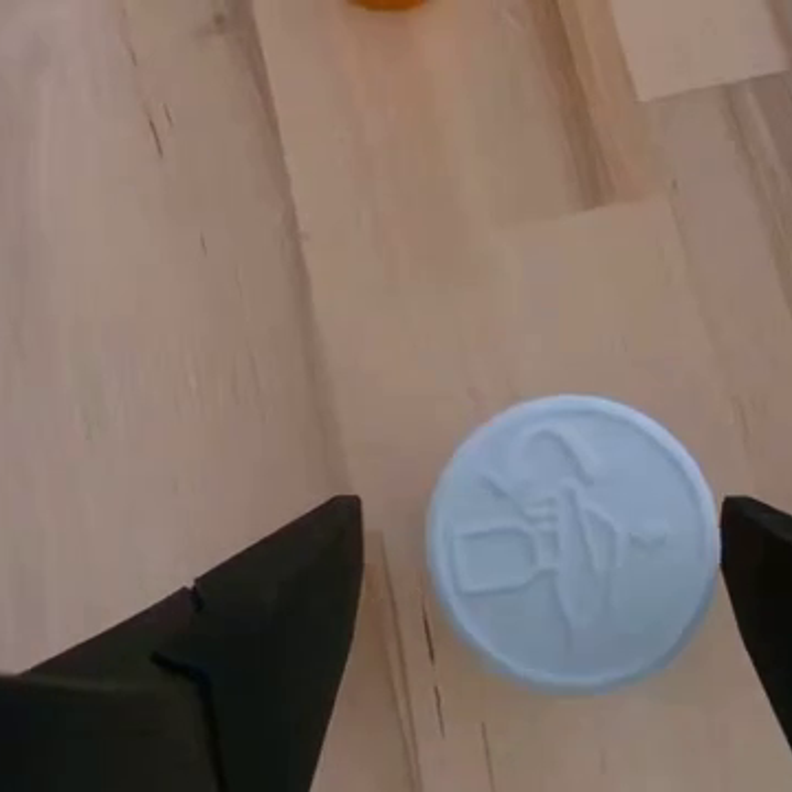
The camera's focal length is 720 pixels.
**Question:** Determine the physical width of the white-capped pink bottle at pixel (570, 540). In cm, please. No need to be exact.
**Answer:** 4 centimetres

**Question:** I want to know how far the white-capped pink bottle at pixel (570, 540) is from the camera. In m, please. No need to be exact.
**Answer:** 0.09 metres

